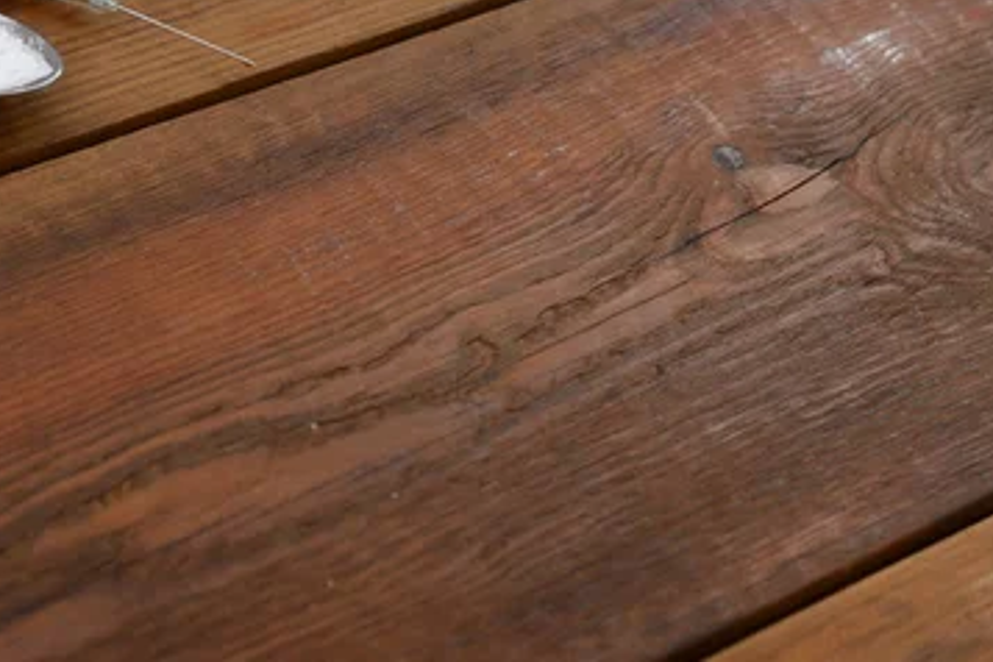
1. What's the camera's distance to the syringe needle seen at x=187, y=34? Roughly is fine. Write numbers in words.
Fifty-nine centimetres.
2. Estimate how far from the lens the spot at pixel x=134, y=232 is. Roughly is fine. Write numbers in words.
Fifty-five centimetres.
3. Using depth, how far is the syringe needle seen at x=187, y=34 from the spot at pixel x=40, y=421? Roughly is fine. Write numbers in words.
Ten centimetres.
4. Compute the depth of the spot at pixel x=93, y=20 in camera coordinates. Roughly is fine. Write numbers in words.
Fifty-nine centimetres.
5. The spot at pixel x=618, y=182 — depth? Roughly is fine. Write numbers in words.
Fifty-seven centimetres.
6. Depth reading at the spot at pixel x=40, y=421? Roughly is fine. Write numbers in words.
Fifty-two centimetres.
